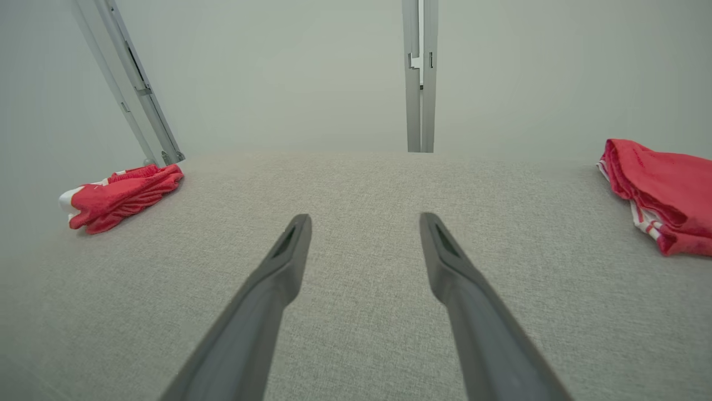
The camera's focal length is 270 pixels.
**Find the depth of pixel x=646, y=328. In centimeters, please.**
Maybe 18.1 centimeters.

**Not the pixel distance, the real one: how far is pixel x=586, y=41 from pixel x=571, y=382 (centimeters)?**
68.5 centimeters

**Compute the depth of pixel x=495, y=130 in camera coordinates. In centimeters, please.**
Maybe 70.6 centimeters.

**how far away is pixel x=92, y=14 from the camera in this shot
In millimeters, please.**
Somewhere near 868 millimeters.

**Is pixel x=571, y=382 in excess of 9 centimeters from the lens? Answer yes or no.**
Yes

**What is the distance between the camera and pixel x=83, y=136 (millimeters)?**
Roughly 886 millimeters from the viewpoint.

